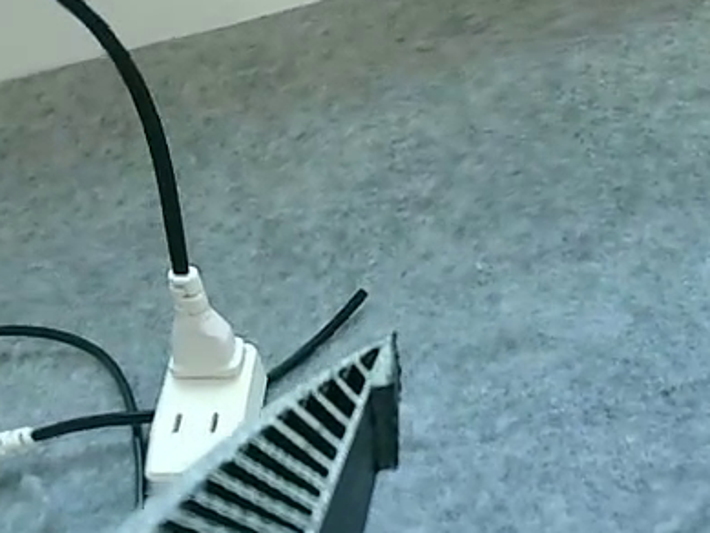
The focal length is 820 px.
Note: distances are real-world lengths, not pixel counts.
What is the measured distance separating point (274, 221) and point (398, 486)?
0.447 ft

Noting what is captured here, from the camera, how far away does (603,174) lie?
312mm

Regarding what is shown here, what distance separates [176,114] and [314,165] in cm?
9.6

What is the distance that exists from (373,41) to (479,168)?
120mm

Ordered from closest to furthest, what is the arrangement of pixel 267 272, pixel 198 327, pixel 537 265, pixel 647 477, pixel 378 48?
1. pixel 647 477
2. pixel 198 327
3. pixel 537 265
4. pixel 267 272
5. pixel 378 48

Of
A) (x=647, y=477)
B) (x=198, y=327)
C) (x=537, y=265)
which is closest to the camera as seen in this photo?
(x=647, y=477)

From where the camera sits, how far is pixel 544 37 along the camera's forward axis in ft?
1.25

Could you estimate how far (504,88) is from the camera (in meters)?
0.36

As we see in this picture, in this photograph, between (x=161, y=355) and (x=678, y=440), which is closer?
(x=678, y=440)

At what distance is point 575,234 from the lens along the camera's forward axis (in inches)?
11.72

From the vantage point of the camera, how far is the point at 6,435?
29.7 cm

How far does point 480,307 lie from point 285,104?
0.546ft

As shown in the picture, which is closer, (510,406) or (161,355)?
(510,406)

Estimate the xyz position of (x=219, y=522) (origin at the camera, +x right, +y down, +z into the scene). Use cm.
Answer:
(-1.4, 2.8, 9.3)

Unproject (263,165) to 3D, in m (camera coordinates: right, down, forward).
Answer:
(-0.041, -0.046, 0.377)

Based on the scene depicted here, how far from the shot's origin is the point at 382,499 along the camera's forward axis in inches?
10.05

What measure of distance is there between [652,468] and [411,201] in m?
0.14

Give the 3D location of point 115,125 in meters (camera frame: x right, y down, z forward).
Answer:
(-0.121, -0.072, 0.433)

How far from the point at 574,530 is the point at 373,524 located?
0.194ft

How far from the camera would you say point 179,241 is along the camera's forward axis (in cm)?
24.7

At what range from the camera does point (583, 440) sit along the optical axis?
247 mm

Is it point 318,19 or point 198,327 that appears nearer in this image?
point 198,327

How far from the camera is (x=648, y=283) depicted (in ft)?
0.90
